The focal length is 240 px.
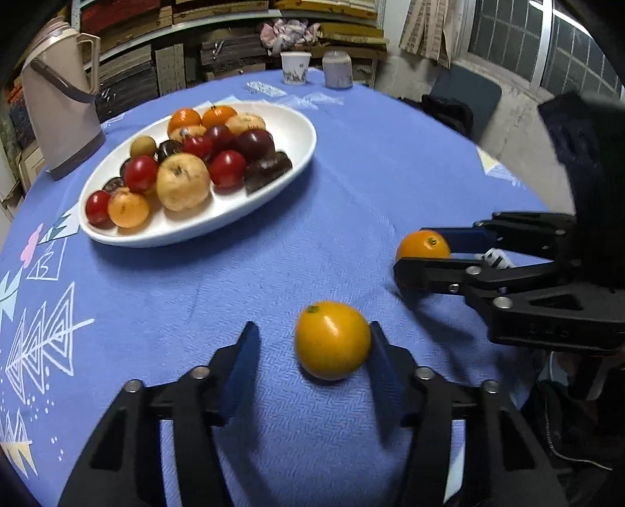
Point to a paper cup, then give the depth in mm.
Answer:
(295, 67), 412 mm

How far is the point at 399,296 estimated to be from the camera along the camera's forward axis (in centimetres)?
14.9

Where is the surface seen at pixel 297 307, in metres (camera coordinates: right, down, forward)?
(-0.010, 0.025, 0.142)

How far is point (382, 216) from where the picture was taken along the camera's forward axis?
0.192 metres

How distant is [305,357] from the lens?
10.5cm

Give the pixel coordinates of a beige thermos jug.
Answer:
(59,105)

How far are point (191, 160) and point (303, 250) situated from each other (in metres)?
0.114

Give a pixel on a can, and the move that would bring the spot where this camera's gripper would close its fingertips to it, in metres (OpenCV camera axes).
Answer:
(338, 69), offset (0.054, -0.468, 0.266)

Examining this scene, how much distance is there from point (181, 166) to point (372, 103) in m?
0.398

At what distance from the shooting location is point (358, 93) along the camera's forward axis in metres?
0.422

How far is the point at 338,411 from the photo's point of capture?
0.351 ft

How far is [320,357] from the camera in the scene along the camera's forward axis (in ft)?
0.328

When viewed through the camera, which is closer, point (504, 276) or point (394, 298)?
point (504, 276)

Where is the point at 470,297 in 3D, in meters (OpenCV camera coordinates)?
(0.074, 0.015, 0.094)

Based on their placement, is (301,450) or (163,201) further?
(163,201)

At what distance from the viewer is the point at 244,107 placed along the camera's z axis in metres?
0.264

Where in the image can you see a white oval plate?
(301, 156)

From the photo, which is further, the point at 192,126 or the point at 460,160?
the point at 460,160

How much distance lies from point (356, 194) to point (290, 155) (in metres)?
0.076

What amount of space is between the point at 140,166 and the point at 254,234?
11.1 centimetres

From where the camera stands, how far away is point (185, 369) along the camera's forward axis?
11.4 cm
